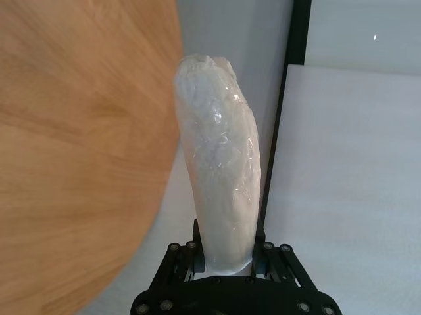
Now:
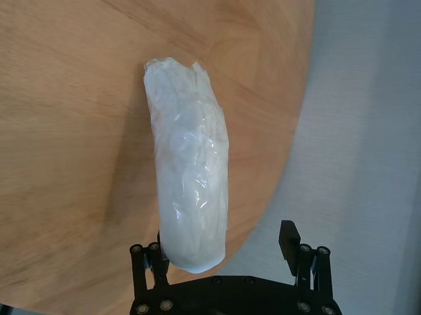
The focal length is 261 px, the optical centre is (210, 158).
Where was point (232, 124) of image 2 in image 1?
[103, 185]
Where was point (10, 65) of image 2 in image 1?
out of view
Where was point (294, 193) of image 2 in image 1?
[164, 234]
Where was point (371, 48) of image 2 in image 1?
hidden
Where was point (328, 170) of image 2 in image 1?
[190, 214]
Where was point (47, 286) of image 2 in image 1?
out of view
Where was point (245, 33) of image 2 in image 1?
[116, 120]
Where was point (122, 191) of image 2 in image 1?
[0, 244]
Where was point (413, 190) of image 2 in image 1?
hidden
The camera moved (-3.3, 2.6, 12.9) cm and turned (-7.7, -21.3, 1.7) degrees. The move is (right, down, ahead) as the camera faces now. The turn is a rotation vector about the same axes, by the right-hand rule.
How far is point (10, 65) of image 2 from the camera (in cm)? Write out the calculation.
In image 1: out of view, so can't triangulate
Depth ≈ 11.3 cm
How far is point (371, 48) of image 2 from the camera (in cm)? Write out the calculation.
In image 1: hidden, so can't triangulate
Depth ≈ 49.7 cm
